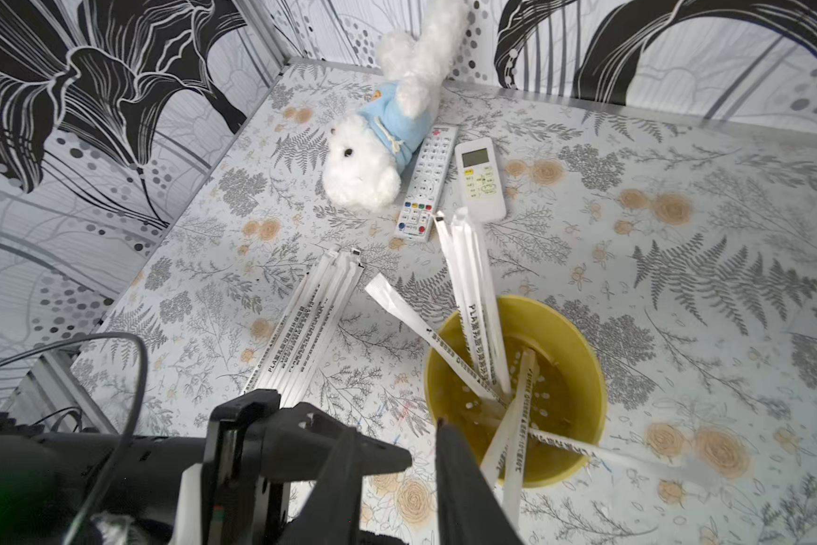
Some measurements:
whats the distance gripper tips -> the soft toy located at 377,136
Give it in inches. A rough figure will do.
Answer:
15
